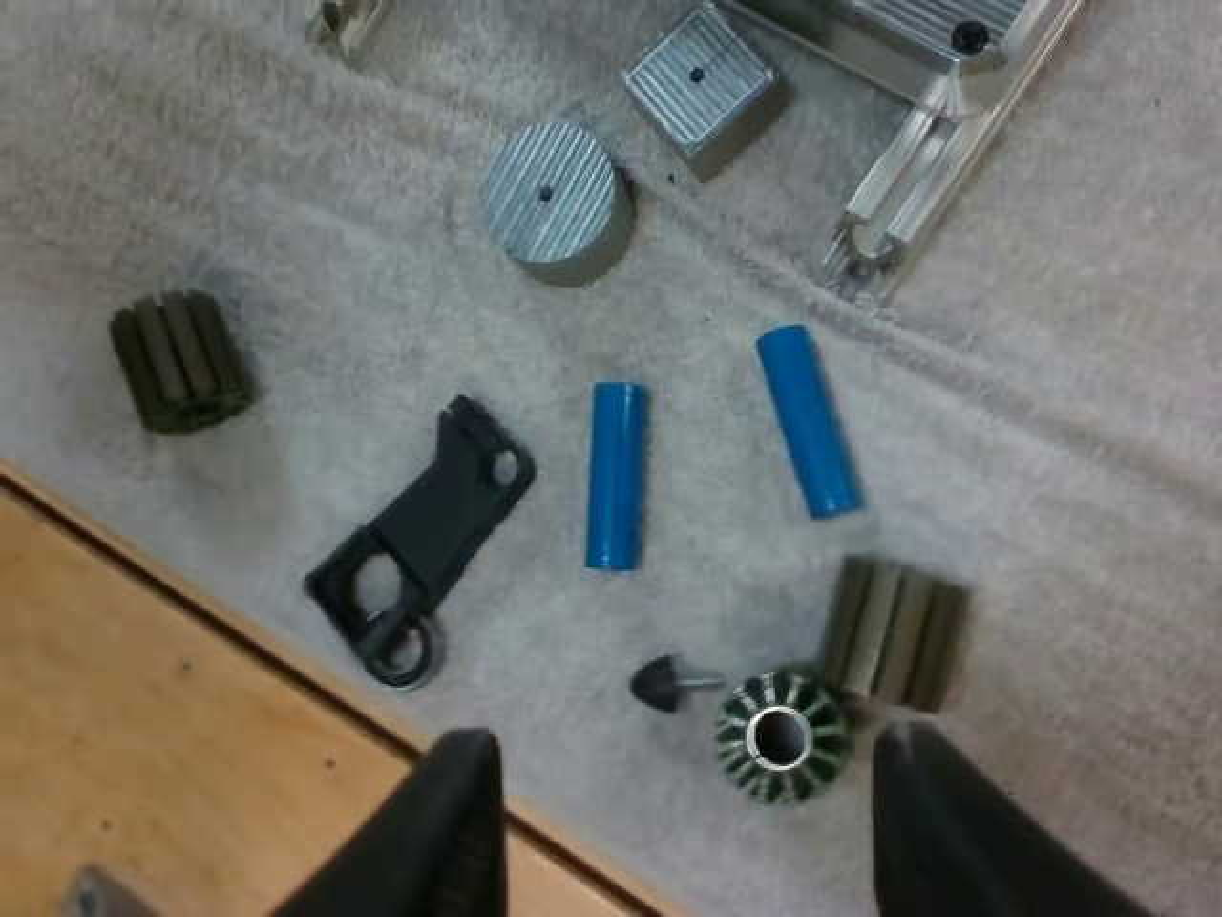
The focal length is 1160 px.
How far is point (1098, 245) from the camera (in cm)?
38.1
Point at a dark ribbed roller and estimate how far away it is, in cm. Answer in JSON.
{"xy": [176, 352], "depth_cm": 42.2}
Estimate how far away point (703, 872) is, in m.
0.390
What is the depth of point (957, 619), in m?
0.354
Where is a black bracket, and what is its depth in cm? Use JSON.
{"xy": [434, 526], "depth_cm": 41.4}
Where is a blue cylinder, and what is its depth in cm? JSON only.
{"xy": [821, 459], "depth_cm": 38.2}
